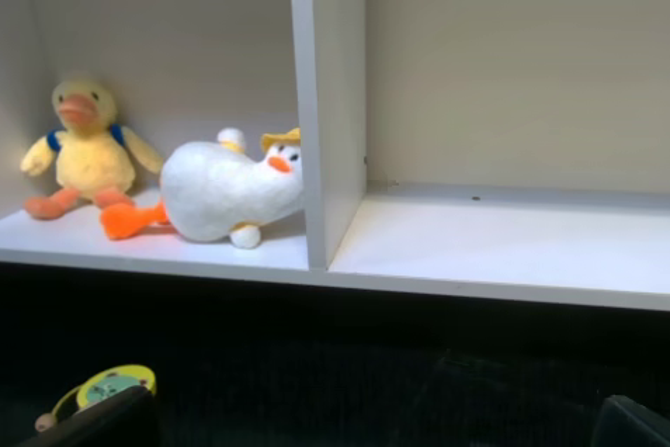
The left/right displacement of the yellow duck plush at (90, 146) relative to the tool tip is 11 in left.
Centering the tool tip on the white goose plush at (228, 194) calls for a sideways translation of 4 in left.
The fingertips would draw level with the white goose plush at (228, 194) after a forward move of 10 in.
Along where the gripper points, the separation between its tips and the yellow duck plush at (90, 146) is 13 in.
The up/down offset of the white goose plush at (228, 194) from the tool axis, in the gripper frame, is 2 in down.
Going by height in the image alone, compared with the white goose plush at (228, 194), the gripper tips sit lower.
